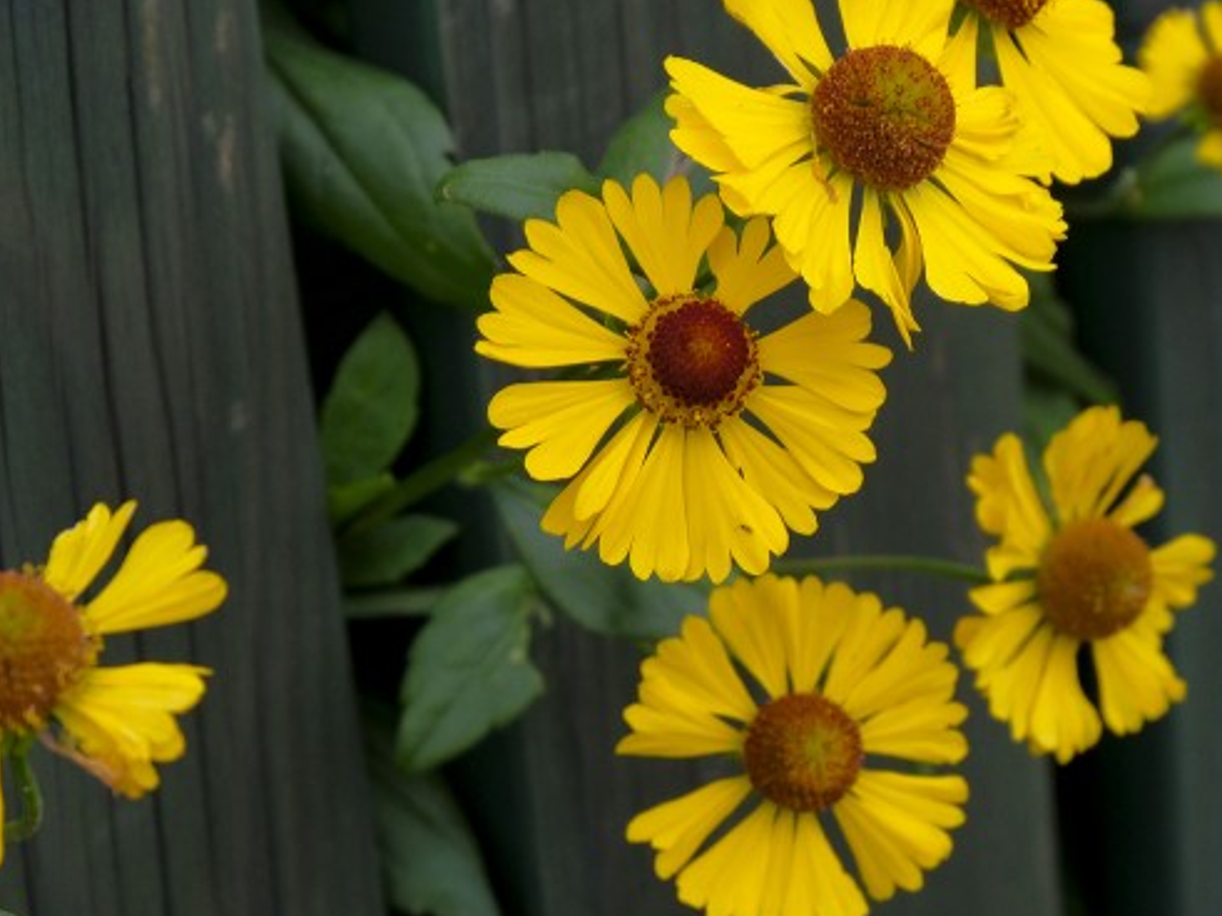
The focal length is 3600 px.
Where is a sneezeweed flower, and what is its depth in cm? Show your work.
Pixel: (675, 382)
Endpoints: (531, 222), (810, 531)
Span in the image = sqrt((810 - 531)^2 + (531 - 222)^2) = 416 px
Physical span ≈ 4.3 cm
Distance from the camera = focal length * physical span / span in the image = 3600 * 4.3 / 416 = 37.2 cm
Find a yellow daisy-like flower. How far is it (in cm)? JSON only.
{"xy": [874, 138], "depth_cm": 37.0}
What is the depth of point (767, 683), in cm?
41.1
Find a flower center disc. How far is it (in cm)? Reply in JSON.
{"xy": [8, 648], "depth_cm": 34.1}
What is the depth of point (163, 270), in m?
0.412
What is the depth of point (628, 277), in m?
0.373
